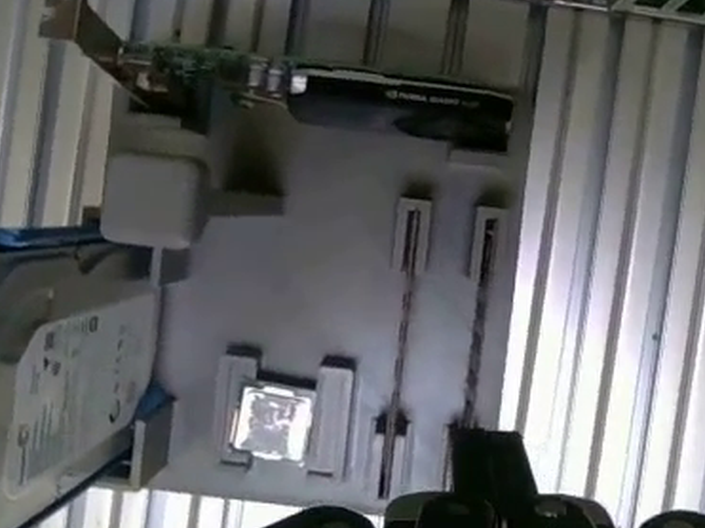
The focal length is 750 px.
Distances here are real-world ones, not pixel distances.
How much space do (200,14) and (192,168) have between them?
6.71 inches

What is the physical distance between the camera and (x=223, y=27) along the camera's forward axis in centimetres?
37.6

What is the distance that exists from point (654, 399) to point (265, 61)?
24.8 cm

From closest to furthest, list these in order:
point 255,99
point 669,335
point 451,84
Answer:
point 451,84 < point 255,99 < point 669,335

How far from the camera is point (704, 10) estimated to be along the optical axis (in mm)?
320

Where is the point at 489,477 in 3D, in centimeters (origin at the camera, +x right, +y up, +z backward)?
(2.3, -3.6, -12.7)

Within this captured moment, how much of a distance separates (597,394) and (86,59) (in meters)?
0.306

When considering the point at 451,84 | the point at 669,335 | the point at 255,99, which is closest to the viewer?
the point at 451,84

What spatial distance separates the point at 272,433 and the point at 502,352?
0.387ft

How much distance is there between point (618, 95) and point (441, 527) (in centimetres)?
30.2

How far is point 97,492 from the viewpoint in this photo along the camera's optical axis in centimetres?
40.2

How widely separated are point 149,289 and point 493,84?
0.192m

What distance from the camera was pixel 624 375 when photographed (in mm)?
368

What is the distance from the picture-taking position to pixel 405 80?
290 mm

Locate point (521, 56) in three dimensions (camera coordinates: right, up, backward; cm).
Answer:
(8.3, 10.3, -35.9)

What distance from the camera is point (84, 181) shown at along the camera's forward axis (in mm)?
388

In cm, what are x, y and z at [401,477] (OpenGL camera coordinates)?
(2.5, -10.3, -36.9)

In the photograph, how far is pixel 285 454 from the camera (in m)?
0.370

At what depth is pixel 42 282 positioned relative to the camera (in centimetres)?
27.2

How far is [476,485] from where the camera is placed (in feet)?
0.410

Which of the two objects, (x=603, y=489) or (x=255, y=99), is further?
(x=603, y=489)

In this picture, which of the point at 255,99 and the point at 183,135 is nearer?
the point at 255,99

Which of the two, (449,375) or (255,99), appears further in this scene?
(449,375)
